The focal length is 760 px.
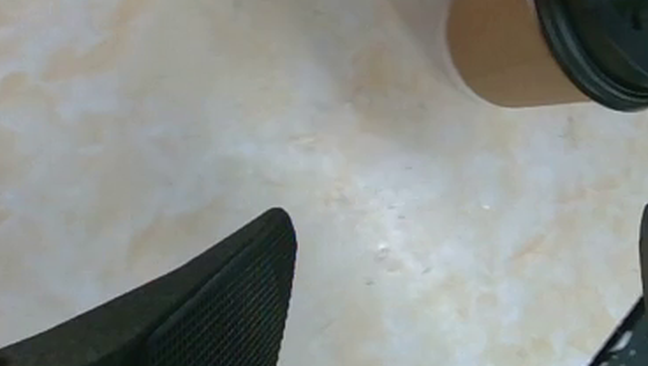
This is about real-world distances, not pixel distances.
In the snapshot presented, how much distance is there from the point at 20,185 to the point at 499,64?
0.181 m

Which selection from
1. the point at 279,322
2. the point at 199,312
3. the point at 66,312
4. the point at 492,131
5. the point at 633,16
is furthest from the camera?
the point at 492,131

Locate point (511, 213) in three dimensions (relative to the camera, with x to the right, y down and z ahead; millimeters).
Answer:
(89, 15, 352)

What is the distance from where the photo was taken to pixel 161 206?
29.9cm

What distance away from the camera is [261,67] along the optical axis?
0.316m

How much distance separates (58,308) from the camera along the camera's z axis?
284mm

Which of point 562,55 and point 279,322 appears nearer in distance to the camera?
point 279,322

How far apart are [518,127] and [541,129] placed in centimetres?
1.4

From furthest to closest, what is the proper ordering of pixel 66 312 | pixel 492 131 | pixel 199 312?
pixel 492 131, pixel 66 312, pixel 199 312

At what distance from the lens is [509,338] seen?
0.346 metres

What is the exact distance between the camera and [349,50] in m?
0.330

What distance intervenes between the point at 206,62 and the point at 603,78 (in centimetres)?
15.3

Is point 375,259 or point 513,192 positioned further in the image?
point 513,192

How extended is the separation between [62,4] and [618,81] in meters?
0.204

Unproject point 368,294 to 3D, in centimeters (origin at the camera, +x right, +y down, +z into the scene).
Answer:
(2.0, 4.6, 32.4)

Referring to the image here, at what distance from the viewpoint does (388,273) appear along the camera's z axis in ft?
1.075

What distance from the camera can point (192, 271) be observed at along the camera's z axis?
0.376ft

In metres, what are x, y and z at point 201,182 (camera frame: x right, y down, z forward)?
(-0.045, -0.001, 0.304)

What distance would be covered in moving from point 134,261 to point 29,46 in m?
0.084

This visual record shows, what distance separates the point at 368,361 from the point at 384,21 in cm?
14.6

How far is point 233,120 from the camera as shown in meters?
0.310

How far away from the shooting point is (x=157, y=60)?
302mm

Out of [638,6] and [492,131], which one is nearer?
[638,6]
